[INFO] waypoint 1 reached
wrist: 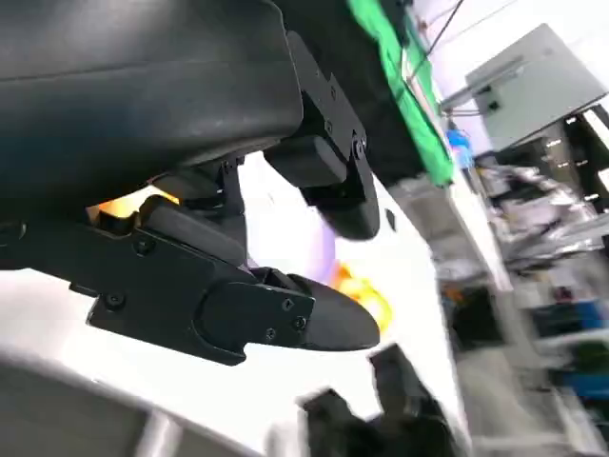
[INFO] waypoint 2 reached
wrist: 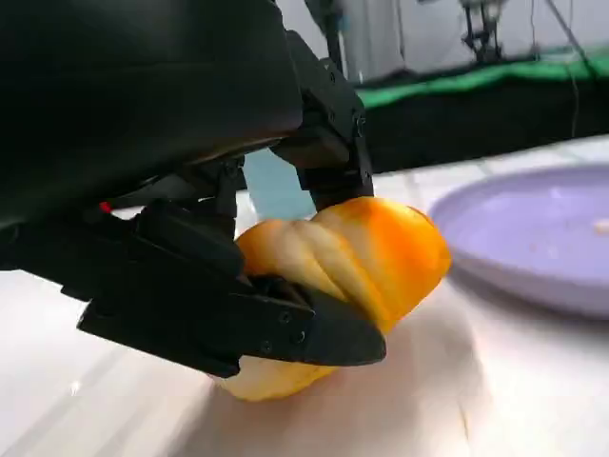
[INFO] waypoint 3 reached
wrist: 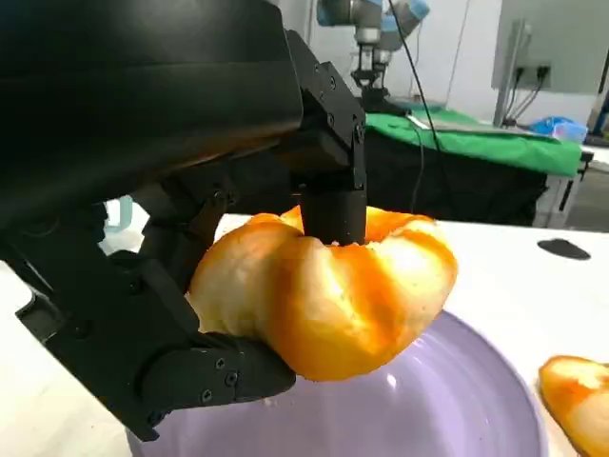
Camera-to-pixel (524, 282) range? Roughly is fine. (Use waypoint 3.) 0.36 m
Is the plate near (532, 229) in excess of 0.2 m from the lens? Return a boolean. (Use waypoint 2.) true
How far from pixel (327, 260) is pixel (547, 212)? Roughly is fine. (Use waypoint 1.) 1.97 m
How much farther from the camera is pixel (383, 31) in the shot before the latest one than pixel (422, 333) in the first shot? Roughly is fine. 1.08 m
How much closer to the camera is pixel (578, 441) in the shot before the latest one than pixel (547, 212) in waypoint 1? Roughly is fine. 1.85 m
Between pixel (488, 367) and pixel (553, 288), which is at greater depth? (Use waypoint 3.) pixel (553, 288)
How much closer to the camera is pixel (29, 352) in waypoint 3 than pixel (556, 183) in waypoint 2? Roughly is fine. 0.07 m
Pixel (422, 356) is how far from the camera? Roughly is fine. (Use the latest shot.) 0.24 m
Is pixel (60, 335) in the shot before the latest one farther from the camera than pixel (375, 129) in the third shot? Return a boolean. false
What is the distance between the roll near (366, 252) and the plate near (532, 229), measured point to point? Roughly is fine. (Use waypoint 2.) 0.17 m
